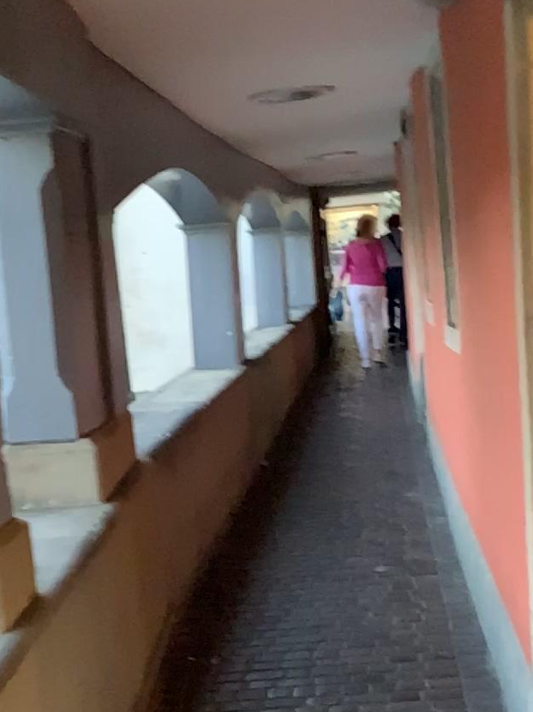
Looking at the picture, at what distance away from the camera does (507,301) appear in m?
3.13

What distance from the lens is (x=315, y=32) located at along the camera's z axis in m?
4.63

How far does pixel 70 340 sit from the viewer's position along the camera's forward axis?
4.06 m

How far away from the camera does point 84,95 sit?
406 centimetres

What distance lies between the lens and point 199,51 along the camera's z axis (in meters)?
4.87

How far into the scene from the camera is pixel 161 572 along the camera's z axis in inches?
179

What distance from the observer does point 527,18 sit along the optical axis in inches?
115

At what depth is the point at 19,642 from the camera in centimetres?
264
